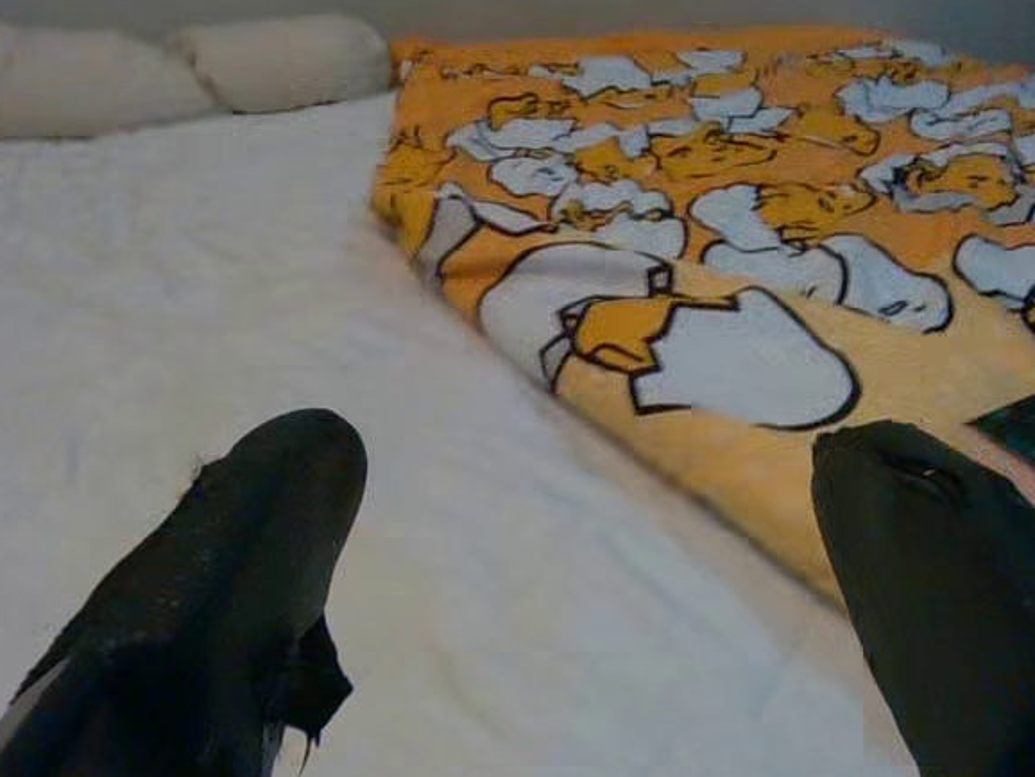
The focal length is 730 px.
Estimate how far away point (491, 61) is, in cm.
102.3
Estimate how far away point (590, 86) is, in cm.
92.9
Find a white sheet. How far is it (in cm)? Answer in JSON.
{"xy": [568, 648], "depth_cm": 30.8}
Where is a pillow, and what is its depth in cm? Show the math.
Position in the image: (287, 63)
Opposite edges: (196, 72), (389, 54)
Size in pixels = sqrt((389 - 196)**2 + (72 - 54)**2) = 194 px
Real size ~ 25.1 cm
Distance from the camera = focal length * real size / size in pixels = 730 * 25.1 / 194 = 94.4 cm
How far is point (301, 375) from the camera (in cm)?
47.5
